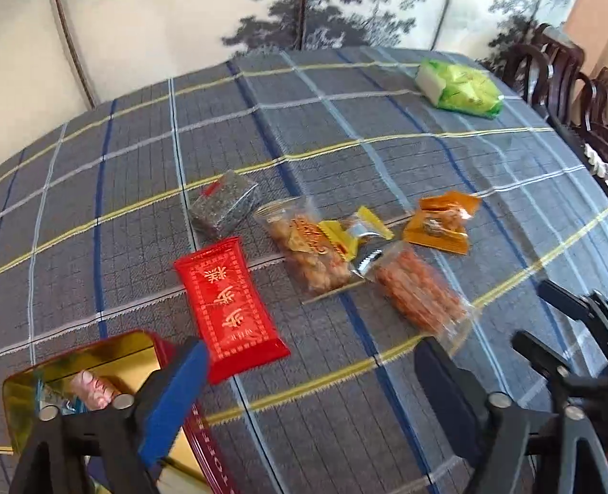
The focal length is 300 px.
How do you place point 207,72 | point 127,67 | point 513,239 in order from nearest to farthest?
point 513,239, point 207,72, point 127,67

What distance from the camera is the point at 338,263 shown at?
0.755ft

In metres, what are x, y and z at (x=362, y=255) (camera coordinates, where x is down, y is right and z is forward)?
(0.007, 0.049, 0.240)

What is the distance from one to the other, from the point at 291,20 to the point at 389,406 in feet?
2.338

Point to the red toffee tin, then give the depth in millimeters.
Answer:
[156,341], 162 millimeters

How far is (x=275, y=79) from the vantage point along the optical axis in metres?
0.403

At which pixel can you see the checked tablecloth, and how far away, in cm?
(362, 437), 17.9 cm

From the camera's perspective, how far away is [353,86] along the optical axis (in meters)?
0.405

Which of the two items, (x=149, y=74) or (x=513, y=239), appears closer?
(x=513, y=239)

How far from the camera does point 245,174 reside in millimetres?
296

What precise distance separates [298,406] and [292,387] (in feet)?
0.048

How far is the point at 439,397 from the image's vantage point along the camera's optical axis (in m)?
0.079

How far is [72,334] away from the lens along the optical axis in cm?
19.9

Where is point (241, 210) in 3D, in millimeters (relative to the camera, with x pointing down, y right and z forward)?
(-33, -55, 255)

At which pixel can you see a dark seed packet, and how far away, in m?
[222,207], 0.242 m

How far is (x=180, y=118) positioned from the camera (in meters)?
0.349

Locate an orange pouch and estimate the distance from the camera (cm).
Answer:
[441,222], 25.2 cm

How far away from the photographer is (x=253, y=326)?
206mm

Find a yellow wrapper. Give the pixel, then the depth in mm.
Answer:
[351,233], 237 mm

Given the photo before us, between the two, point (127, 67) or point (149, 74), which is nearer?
point (127, 67)

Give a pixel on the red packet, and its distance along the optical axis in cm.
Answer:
(231, 307), 21.3 cm

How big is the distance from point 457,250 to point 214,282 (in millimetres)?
223

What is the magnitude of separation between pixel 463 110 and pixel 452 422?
0.473 m
